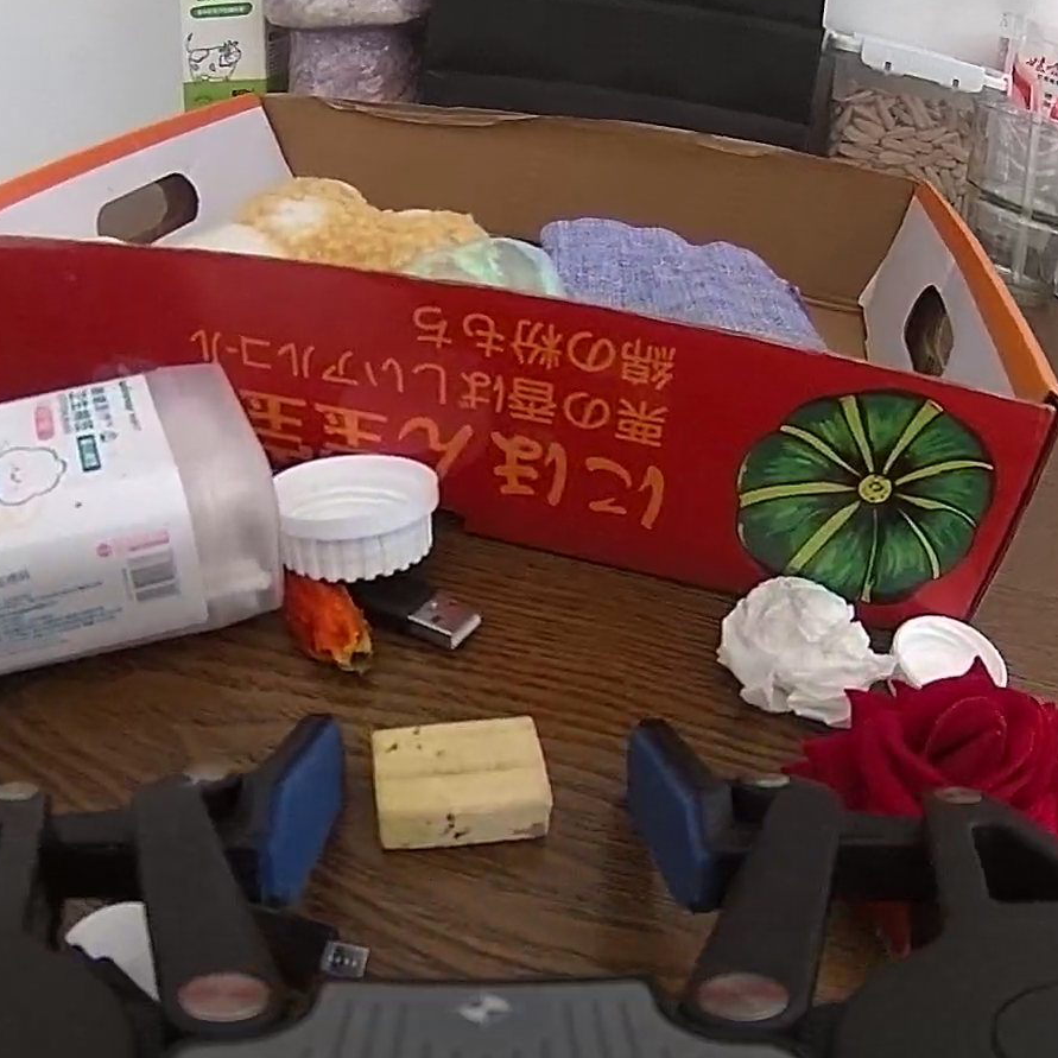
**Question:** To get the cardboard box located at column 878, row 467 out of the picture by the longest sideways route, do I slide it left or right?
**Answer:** Left.

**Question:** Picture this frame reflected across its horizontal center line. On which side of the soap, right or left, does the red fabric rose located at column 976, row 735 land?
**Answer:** Right.

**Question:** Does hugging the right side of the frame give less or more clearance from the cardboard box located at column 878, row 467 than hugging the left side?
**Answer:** Less.

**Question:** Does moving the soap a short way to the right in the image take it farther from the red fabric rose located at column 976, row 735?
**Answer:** No.

